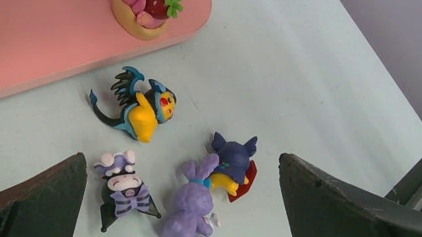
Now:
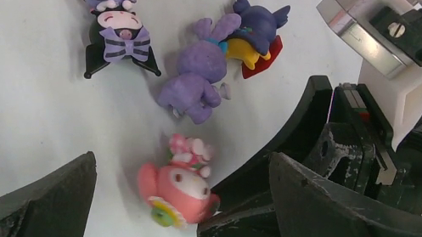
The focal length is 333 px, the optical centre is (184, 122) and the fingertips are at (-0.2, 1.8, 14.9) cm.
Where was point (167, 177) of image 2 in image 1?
out of view
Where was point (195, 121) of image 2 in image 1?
out of view
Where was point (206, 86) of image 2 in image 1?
[199, 220]
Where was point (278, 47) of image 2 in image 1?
[254, 171]
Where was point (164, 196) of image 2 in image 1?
out of view
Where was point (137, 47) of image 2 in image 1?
[140, 201]
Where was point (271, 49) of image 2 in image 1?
[247, 175]
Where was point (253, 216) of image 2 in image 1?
out of view
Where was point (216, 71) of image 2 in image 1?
[205, 206]
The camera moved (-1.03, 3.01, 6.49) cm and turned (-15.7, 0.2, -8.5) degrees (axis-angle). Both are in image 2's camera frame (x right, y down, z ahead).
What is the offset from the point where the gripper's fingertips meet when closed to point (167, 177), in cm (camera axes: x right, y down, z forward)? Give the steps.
In image 1: out of view, so can't triangulate
Depth by eye: about 20.9 cm
Right of the camera = (x - centre x) * depth / focal length = (167 - 184) * 20.9 / 333 = -1.1 cm
Down from the camera = (y - centre y) * depth / focal length = (177 - 122) * 20.9 / 333 = 3.5 cm
Offset = (right, down, depth) - fingertips = (-1.1, 3.5, 20.9) - (-0.2, 1.8, 14.9) = (-0.9, 1.7, 6.0) cm
Would the fingertips close on that exact spot? no
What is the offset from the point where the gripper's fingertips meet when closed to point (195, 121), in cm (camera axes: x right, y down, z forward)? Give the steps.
In image 1: out of view, so can't triangulate
Depth by eye: about 22.7 cm
Right of the camera = (x - centre x) * depth / focal length = (195 - 184) * 22.7 / 333 = 0.7 cm
Down from the camera = (y - centre y) * depth / focal length = (121 - 122) * 22.7 / 333 = -0.1 cm
Offset = (right, down, depth) - fingertips = (0.7, -0.1, 22.7) - (-0.2, 1.8, 14.9) = (0.9, -1.9, 7.8) cm
Would the fingertips close on that exact spot? no
